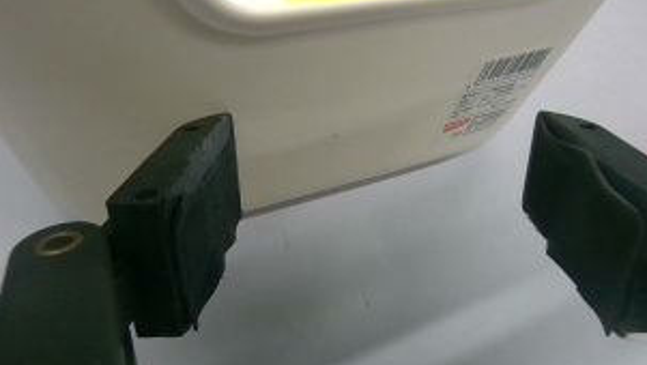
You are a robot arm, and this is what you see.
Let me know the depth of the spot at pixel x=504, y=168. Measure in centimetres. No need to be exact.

18 cm

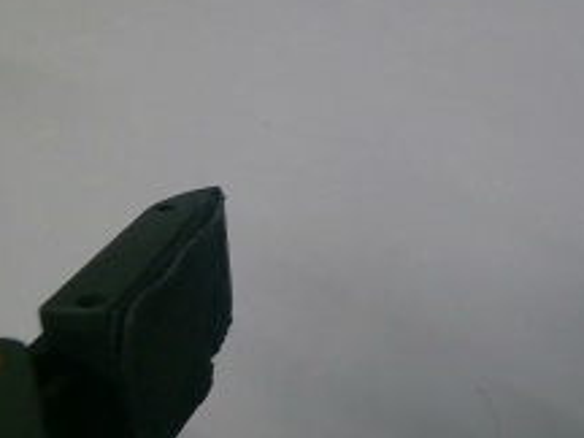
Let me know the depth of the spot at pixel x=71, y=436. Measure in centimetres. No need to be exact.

7 cm

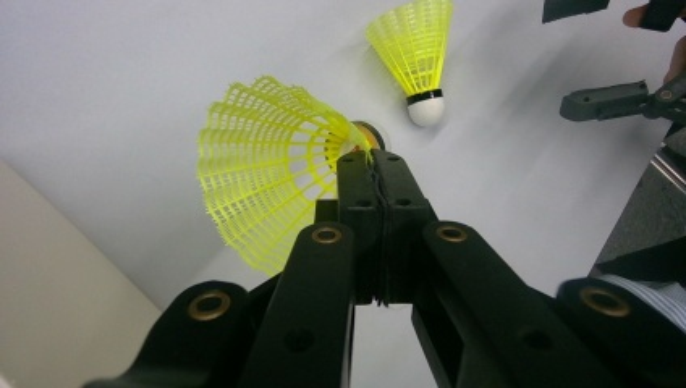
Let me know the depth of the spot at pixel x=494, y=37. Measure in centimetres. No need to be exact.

31 cm

